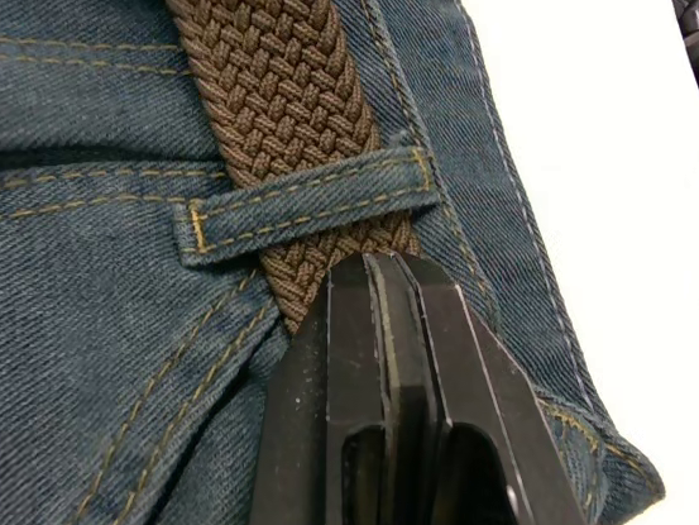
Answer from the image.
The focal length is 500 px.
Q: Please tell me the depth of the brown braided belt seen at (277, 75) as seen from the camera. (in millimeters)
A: ~93 millimeters.
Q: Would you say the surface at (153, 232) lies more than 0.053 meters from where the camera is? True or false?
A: True.
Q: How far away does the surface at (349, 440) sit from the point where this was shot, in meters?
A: ~0.055 meters.
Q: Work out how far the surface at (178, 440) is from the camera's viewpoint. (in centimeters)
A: ~7.6 centimeters.
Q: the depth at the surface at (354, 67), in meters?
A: ~0.099 meters.
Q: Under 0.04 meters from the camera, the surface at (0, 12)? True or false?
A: False.
